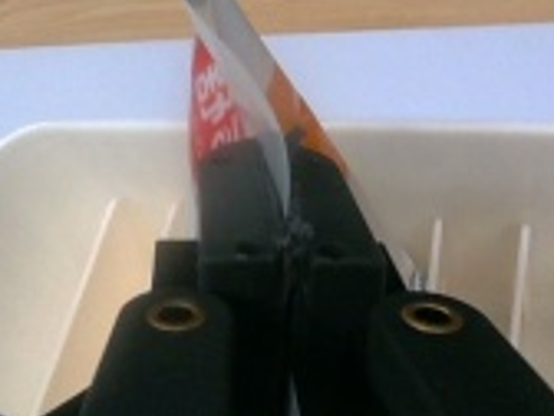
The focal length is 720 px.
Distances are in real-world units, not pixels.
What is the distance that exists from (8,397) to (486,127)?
0.172 m

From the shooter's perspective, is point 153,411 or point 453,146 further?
point 453,146

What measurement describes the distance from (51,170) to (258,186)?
0.521ft

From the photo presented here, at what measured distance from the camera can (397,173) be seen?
0.203 m

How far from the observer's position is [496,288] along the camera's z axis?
0.232m

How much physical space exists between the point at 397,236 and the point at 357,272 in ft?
0.481

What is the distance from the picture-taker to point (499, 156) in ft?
0.620

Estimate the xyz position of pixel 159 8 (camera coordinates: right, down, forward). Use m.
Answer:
(-0.071, -0.121, 0.424)

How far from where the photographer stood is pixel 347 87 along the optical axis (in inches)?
12.76

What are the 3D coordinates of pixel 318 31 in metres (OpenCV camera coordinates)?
(0.021, -0.093, 0.377)

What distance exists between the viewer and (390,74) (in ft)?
1.051

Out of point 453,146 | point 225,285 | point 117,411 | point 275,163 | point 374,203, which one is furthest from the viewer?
point 374,203

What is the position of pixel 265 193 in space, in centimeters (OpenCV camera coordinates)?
(-0.2, -0.2, 9.8)

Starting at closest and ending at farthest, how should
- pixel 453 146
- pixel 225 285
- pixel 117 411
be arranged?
1. pixel 117 411
2. pixel 225 285
3. pixel 453 146

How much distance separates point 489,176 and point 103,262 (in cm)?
12.3

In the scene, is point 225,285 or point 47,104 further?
point 47,104

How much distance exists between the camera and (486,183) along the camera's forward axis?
0.197 metres

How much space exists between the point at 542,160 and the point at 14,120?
0.287 metres

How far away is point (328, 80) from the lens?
1.079 ft

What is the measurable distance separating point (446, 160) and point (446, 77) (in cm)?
12.8

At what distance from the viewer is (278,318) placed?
0.084 meters

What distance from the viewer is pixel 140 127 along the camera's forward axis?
0.217 m

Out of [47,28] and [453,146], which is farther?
[47,28]
